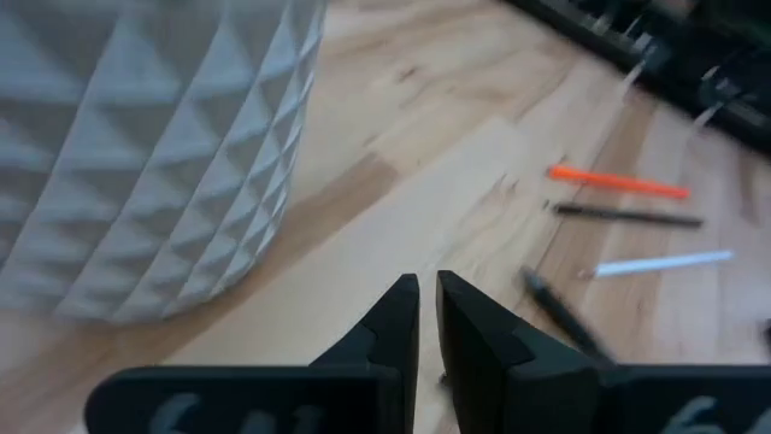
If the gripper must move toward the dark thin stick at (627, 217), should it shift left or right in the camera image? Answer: Right
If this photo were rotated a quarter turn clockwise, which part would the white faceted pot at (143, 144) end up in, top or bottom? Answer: Top
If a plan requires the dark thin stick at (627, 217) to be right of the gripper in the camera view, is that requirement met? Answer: Yes
